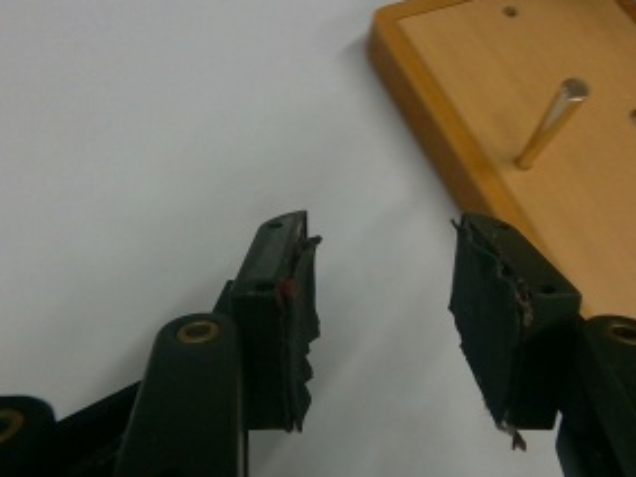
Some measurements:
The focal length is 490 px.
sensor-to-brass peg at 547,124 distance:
5.8 in
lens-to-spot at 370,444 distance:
5.7 in
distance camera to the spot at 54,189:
6.9 in
